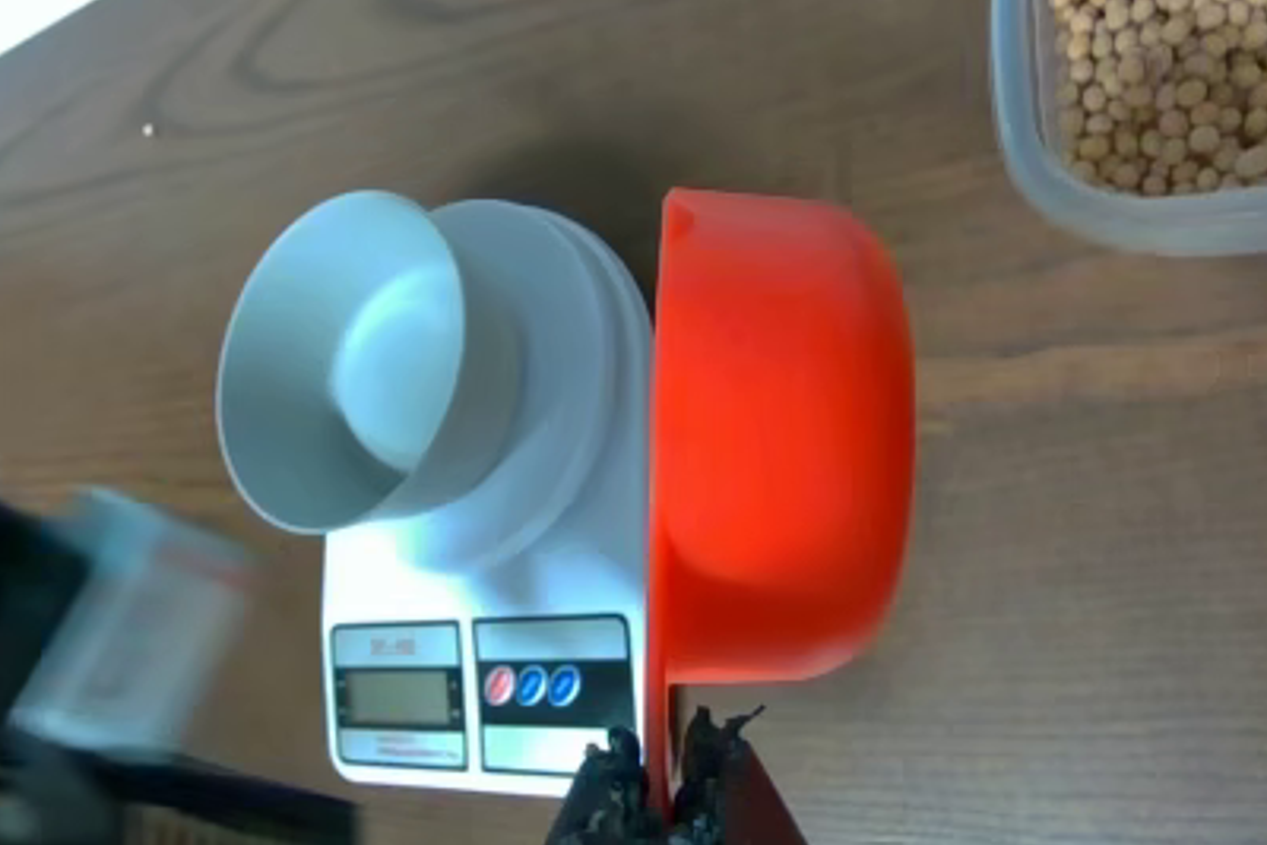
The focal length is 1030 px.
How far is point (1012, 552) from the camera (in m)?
0.306
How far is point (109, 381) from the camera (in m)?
0.563
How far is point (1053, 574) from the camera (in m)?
0.299
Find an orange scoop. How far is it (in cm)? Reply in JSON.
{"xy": [787, 384], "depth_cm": 9.6}
